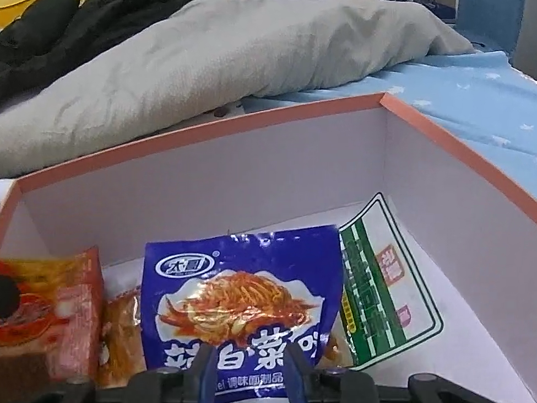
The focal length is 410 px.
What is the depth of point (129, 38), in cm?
67.2
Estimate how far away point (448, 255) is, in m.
0.31
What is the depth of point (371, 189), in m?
0.39
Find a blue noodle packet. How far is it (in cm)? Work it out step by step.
Position in the image: (252, 293)
Edges: (141, 328), (338, 310)
Span in the image = sqrt((338 - 141)^2 + (328 - 310)^2) = 198 px
True span: about 10.5 cm
Depth = focal length * true span / span in the image = 410 * 10.5 / 198 = 21.7 cm
